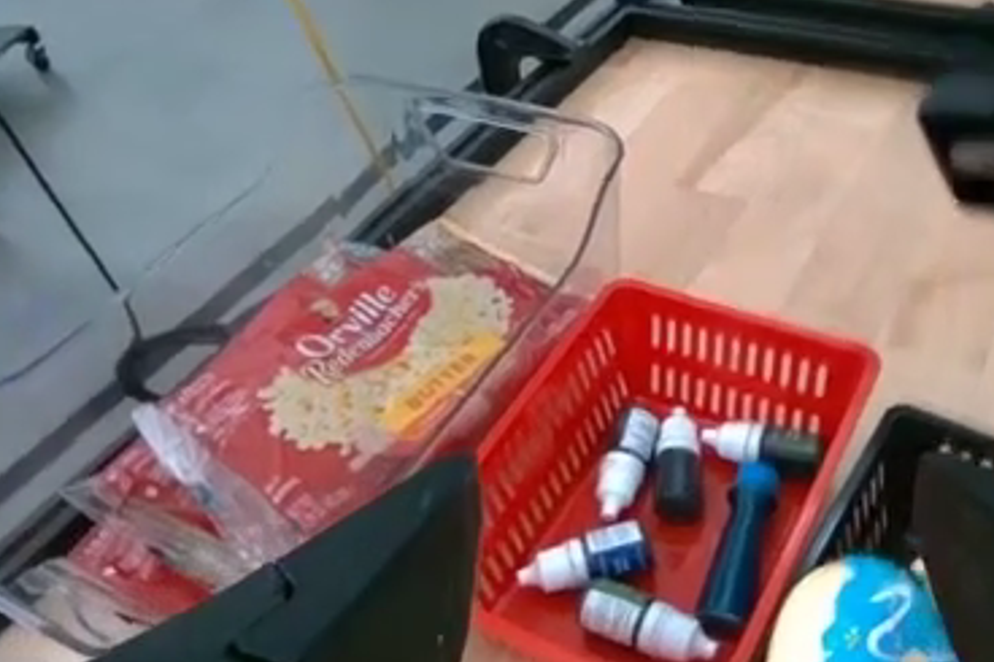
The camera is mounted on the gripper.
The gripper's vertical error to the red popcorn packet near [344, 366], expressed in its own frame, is 0.076m down.
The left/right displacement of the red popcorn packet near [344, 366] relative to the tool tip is 0.118m left.
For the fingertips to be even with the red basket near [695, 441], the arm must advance 0.215m.
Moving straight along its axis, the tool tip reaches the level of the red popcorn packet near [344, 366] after 0.223m.
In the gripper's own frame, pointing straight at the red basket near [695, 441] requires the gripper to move down.
